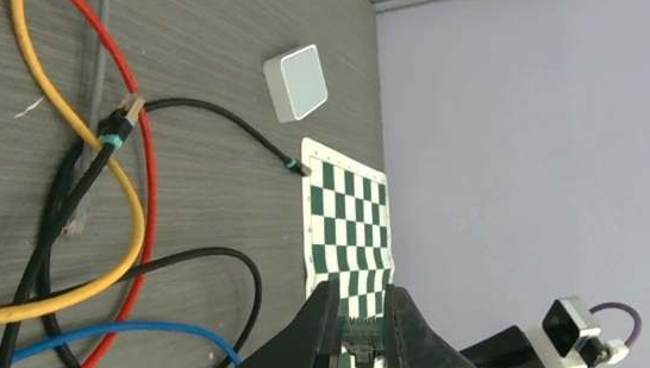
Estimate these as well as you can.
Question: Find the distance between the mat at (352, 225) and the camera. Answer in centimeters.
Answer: 76.7 centimeters.

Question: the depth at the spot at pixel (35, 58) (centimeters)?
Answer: 32.2 centimeters.

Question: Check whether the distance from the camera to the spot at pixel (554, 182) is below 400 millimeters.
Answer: No.

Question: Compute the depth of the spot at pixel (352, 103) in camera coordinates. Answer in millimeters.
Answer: 820 millimeters.

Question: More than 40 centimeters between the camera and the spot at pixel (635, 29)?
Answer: Yes.

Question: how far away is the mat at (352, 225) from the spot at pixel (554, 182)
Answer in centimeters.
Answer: 35.8 centimeters.

